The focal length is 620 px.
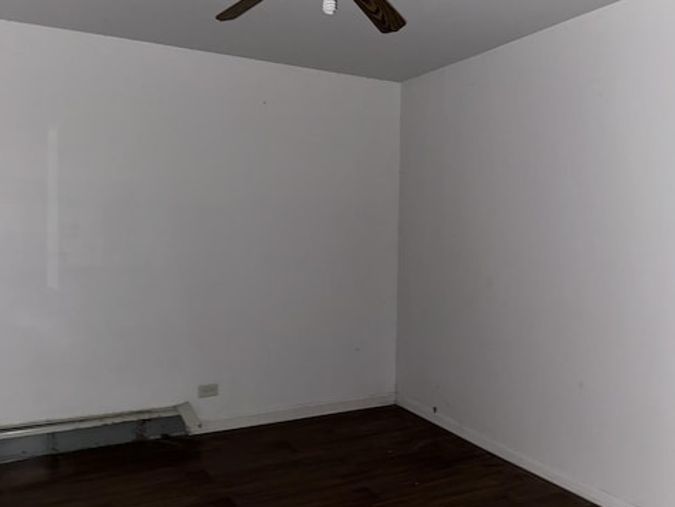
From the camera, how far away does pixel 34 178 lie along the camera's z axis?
375 centimetres

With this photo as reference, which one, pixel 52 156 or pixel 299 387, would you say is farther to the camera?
pixel 299 387

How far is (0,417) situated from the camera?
3.73m

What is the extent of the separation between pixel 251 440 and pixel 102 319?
4.03 ft

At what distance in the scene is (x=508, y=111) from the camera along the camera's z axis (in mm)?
3706

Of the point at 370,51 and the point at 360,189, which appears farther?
the point at 360,189

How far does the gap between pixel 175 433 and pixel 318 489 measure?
1218 millimetres

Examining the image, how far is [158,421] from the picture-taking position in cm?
404

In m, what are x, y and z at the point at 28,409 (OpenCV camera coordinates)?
(-1.85, 0.93, 3.79)

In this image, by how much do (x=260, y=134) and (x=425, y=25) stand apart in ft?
4.74

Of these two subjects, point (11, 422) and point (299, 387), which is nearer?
point (11, 422)

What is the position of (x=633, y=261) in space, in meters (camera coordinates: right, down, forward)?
(1.43, 0.04, 2.93)

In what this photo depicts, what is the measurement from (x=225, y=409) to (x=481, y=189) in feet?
7.49

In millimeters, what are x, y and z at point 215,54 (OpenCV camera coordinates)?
(-807, -1324, 4138)

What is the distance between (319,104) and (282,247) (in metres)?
1.08

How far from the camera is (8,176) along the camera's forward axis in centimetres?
369

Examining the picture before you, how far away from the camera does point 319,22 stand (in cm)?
340

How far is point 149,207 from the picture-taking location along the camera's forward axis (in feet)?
13.2

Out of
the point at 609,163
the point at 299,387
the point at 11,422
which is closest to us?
the point at 609,163

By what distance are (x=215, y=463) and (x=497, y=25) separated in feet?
9.80

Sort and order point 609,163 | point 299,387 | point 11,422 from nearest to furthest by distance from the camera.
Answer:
point 609,163, point 11,422, point 299,387

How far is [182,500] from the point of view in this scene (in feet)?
10.5

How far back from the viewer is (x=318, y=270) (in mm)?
4565
